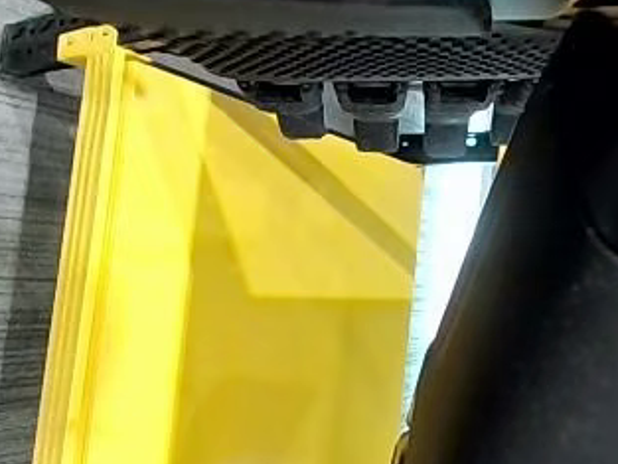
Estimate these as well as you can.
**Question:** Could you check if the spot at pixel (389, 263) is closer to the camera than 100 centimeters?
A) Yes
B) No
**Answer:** A) Yes

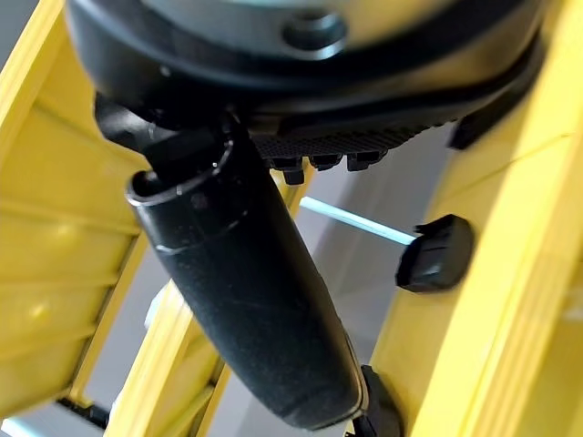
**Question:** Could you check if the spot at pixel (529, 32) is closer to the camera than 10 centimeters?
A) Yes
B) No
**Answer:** A) Yes

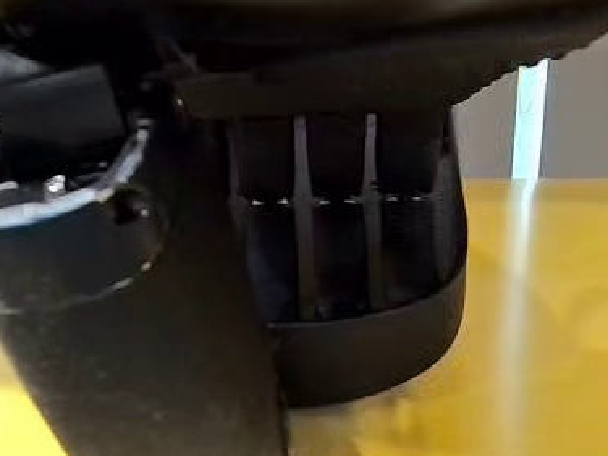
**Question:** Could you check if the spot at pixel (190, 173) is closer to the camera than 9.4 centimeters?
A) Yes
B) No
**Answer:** A) Yes

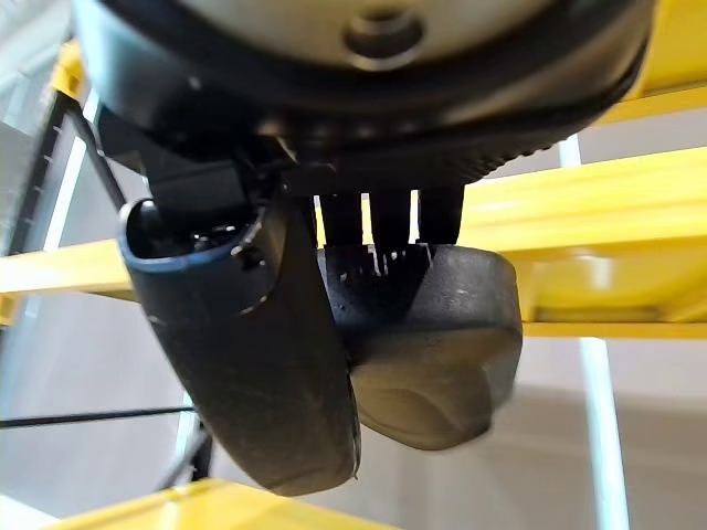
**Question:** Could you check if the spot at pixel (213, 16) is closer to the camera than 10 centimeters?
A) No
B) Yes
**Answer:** B) Yes

